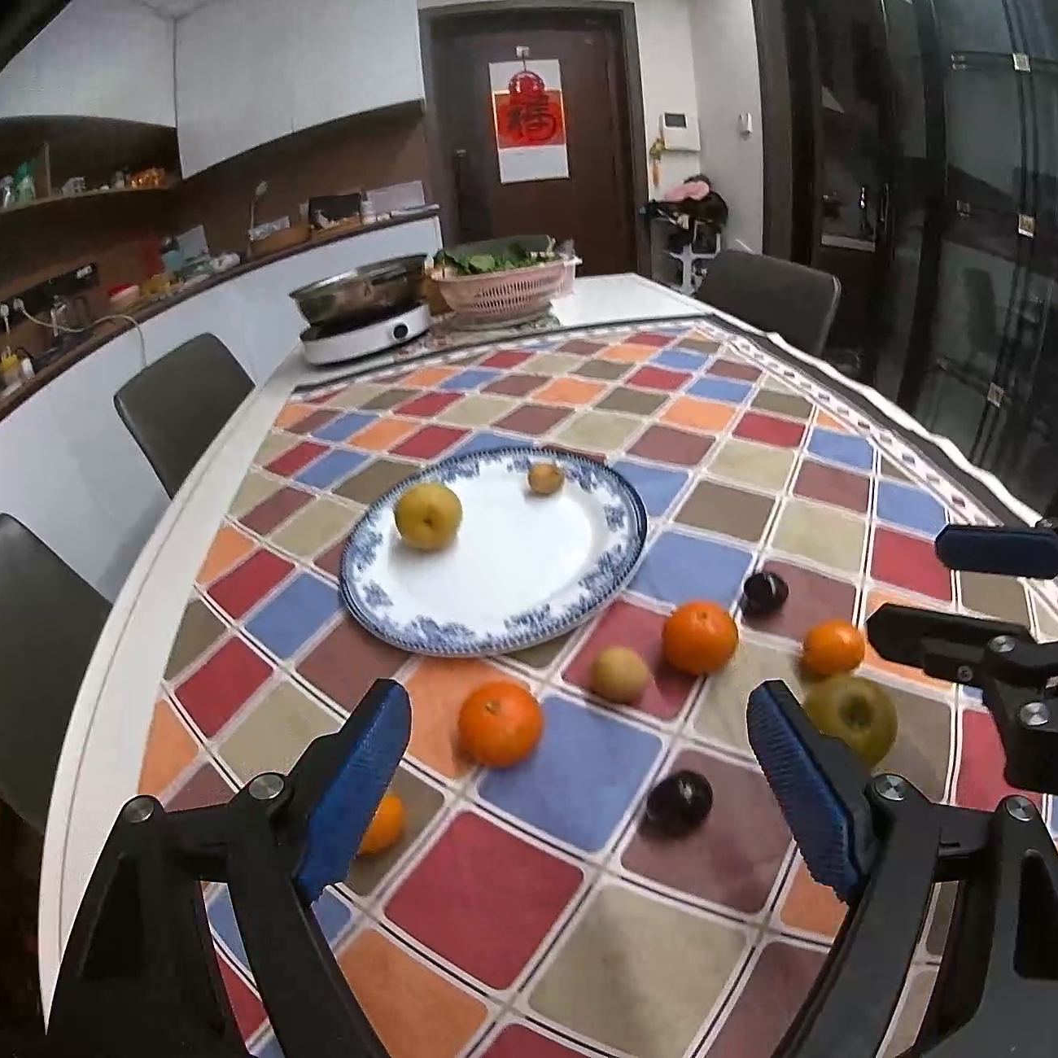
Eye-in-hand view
Q1. Facing the camera, which way do I nudge the yellow pear located at (x=428, y=515) so it gets nearer the small pear located at (x=619, y=674), my left or right?
A1. left

Q2. Swinging the camera right or left: which one points it more away from the pot located at (x=362, y=289)?
A2. right

Q3. If this photo were rotated 90 degrees counterclockwise, would the green-brown apple located at (x=858, y=717) end up above or below the small brown fruit located at (x=544, y=478)?
A3. above

